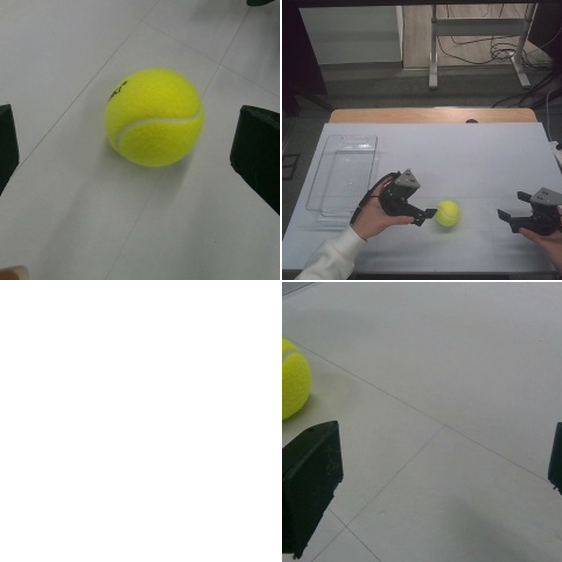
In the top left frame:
narrower than 2.9cm, the ball near x=153, y=117? Return JSON.
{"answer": false}
The ball near x=153, y=117 — depth? Answer in centimeters. Return JSON.
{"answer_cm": 14.7}
